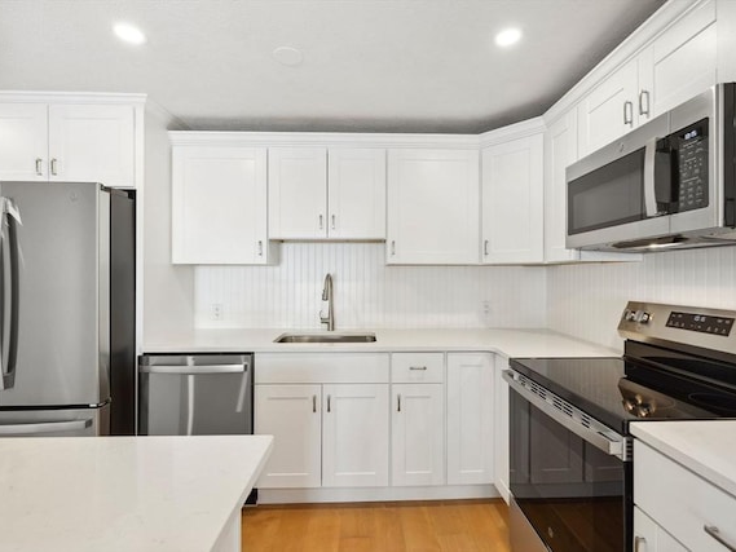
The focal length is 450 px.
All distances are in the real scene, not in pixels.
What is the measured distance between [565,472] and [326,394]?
1.32 metres

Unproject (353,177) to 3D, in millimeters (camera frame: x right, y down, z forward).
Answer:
(-88, -618, 2836)

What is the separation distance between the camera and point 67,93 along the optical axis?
7.94 feet

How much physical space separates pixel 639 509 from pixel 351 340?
2057 mm

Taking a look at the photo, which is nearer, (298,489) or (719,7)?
(719,7)

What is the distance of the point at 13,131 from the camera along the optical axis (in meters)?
2.44

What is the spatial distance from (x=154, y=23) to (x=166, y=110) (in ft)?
3.16

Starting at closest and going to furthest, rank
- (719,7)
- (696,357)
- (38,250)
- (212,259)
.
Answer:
(719,7) → (696,357) → (38,250) → (212,259)

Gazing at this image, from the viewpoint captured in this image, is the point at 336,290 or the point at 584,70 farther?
the point at 336,290

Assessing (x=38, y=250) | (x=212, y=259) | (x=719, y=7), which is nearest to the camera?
(x=719, y=7)

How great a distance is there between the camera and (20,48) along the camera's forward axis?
197 centimetres

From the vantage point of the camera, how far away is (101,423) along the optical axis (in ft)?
7.27

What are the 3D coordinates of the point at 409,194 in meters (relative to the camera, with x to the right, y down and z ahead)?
(0.26, -0.51, 2.84)

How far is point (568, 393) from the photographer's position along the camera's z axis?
1440 millimetres

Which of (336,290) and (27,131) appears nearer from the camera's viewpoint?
(27,131)

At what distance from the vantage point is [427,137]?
283 cm

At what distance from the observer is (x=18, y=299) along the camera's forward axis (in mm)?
2120

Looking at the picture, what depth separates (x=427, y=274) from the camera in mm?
3167

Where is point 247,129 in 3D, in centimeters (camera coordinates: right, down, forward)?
(-80, -97, 301)

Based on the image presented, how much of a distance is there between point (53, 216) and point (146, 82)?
80cm

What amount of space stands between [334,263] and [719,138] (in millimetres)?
2314

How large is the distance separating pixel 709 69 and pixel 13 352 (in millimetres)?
2925

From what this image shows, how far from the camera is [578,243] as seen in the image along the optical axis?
6.15 ft
